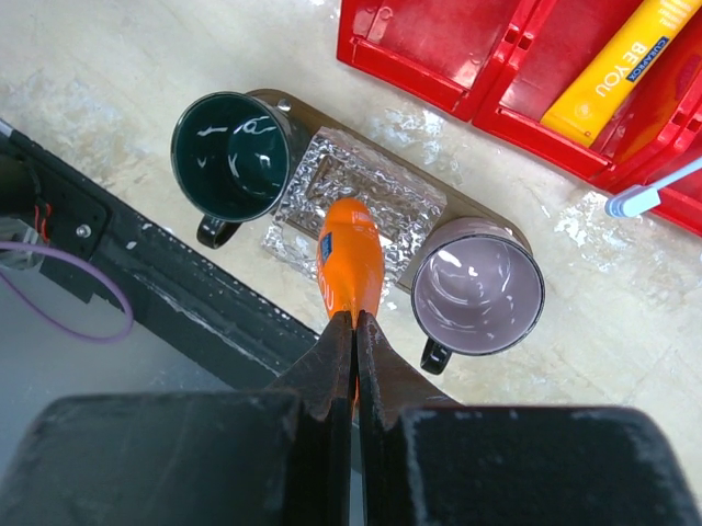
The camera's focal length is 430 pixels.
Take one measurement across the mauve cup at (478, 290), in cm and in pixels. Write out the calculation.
Physical span ≈ 8.8 cm
Endpoints: (411, 301), (543, 281)
Span in the image = √((543 - 411)² + (301 - 281)²) = 134 px
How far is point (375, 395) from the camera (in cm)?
7.7
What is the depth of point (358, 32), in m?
0.326
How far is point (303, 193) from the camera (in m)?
0.300
